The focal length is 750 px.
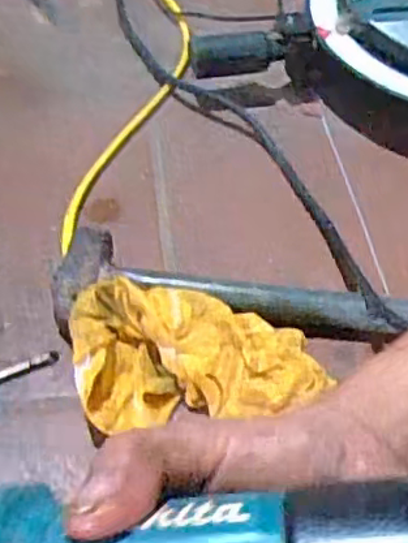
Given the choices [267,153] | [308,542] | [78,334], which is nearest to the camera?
[308,542]

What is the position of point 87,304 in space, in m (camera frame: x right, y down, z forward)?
(-0.074, 0.022, 0.497)

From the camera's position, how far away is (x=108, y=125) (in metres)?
0.80

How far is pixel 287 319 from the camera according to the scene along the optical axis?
537 millimetres

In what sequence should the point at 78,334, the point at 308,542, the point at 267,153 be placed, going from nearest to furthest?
the point at 308,542 → the point at 78,334 → the point at 267,153

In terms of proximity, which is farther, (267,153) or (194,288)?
(267,153)

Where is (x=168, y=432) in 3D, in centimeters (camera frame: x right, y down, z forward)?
(-1.2, 5.5, 25.7)

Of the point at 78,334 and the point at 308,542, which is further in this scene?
the point at 78,334

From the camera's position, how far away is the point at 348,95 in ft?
2.27

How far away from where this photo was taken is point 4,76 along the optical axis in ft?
2.69

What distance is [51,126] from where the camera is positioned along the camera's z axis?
809 mm

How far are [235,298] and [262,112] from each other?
0.817 feet

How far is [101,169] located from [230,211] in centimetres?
11.5

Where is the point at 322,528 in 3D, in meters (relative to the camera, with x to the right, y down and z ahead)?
(0.036, 0.079, 0.225)

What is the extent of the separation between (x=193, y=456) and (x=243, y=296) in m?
0.28

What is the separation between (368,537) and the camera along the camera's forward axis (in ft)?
0.73

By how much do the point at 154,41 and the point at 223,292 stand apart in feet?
1.24

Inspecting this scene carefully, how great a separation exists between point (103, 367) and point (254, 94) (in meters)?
0.38

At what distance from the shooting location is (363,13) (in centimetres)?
72.2

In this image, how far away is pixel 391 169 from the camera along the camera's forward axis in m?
0.69

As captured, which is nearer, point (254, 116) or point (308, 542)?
point (308, 542)

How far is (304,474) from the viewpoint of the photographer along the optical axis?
0.26 metres
